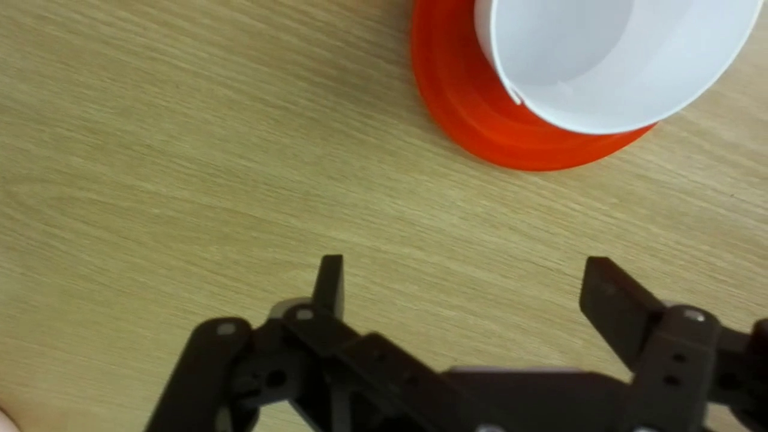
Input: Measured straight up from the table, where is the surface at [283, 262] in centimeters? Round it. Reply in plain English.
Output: It's 0 centimeters up.
